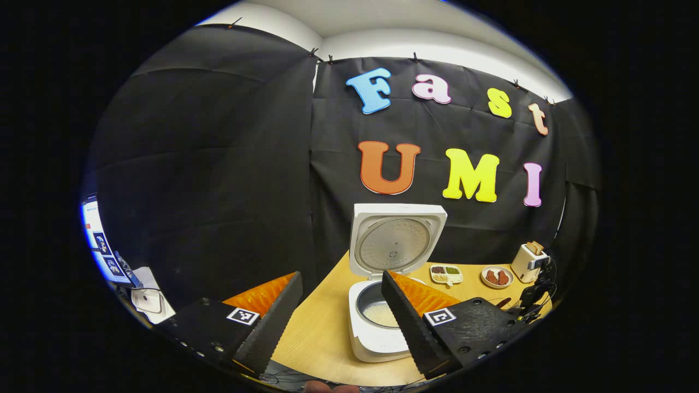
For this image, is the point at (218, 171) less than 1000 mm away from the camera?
Yep
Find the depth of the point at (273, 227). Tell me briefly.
About 757 mm from the camera.
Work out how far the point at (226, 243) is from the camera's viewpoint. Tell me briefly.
It's 556 mm away.
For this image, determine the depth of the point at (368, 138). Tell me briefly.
Somewhere near 858 mm.
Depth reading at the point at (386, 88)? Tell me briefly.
770 mm from the camera.
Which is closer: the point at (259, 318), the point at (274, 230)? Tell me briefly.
The closer one is the point at (259, 318).
